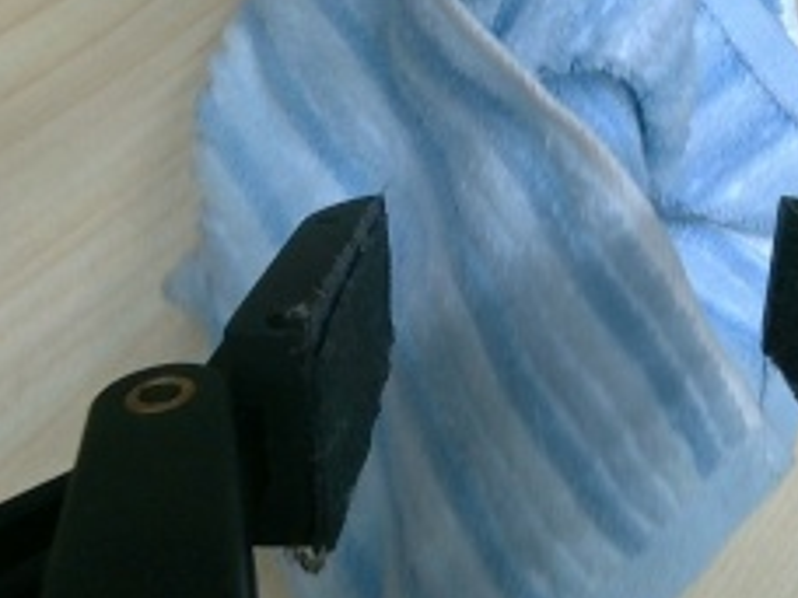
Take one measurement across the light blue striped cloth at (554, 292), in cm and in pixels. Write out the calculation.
True size ≈ 13.6 cm
Edges: (215, 60), (789, 453)
Apparent size = √((789 - 215)² + (453 - 60)²) = 696 px
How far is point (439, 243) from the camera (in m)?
0.14
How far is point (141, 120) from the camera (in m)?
0.18
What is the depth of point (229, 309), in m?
0.13
